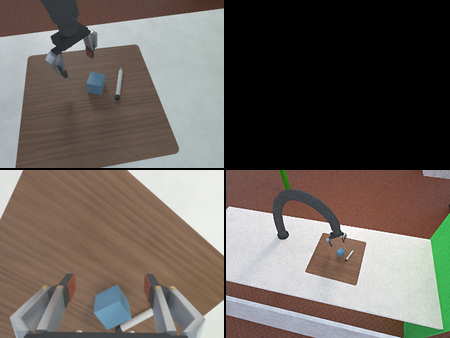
1. How far away does the spot at pixel column 107, row 183 sit from the point where this was shot? [cm] Digits only.
18.8
2. Which is closest to the camera between the marker at column 134, row 321 and the spot at pixel column 122, row 248?
spot at pixel column 122, row 248
3. Camera distance of the block at column 112, row 307? [cm] Digits only.
21.5
